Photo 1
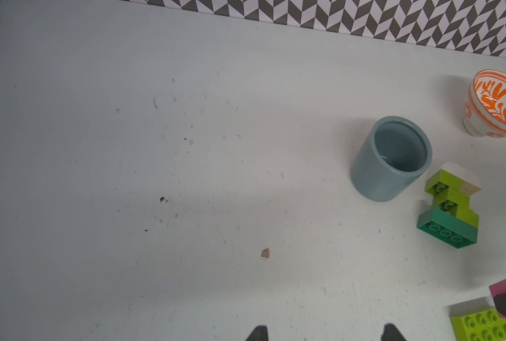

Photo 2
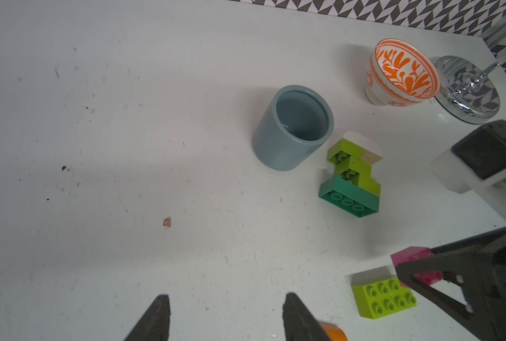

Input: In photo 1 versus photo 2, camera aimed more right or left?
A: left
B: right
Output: A
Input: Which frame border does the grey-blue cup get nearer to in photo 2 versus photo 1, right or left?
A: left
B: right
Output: A
